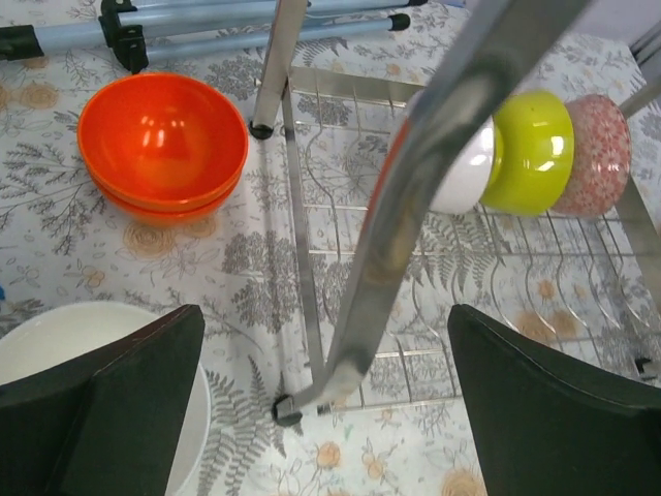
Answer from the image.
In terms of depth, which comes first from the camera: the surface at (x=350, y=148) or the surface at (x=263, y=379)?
the surface at (x=263, y=379)
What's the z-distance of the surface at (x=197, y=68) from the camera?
442 mm
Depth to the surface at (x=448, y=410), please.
373 mm
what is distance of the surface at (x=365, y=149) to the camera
465 mm
